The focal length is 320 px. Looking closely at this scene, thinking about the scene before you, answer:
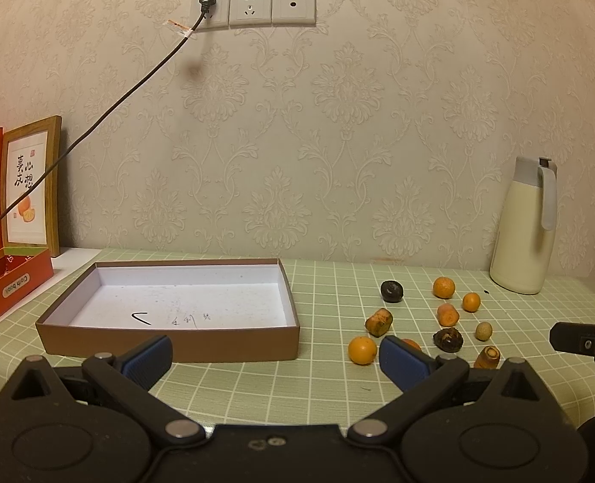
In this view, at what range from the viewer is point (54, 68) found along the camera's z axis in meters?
0.565

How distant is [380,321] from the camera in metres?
0.394

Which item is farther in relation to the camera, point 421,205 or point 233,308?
point 421,205

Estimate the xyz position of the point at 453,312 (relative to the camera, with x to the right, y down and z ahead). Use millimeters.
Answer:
(234, 102, 426)

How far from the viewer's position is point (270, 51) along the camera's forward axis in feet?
1.852

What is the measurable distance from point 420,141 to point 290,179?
0.930 ft

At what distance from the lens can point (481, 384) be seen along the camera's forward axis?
8.0 centimetres

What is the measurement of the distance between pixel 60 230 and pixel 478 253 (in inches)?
42.27

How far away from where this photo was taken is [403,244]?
66.8 cm

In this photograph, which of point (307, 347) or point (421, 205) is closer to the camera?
point (307, 347)

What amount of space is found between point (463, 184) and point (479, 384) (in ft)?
2.110

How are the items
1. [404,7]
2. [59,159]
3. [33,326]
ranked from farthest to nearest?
[404,7]
[59,159]
[33,326]

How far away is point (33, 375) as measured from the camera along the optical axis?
6.5 cm

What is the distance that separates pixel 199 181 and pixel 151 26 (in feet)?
1.305

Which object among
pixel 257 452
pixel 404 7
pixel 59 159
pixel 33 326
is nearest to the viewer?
pixel 257 452

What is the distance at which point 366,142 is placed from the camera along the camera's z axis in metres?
0.612

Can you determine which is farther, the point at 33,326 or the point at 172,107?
the point at 172,107

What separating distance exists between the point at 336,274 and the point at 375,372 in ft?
0.899

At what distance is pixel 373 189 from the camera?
639mm

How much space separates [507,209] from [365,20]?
0.482 m

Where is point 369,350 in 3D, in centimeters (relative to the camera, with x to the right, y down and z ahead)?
(8.3, 12.3, 34.2)

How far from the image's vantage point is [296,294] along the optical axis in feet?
1.706

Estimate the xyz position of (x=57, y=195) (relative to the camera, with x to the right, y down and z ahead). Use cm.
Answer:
(-63.8, -13.5, 67.0)
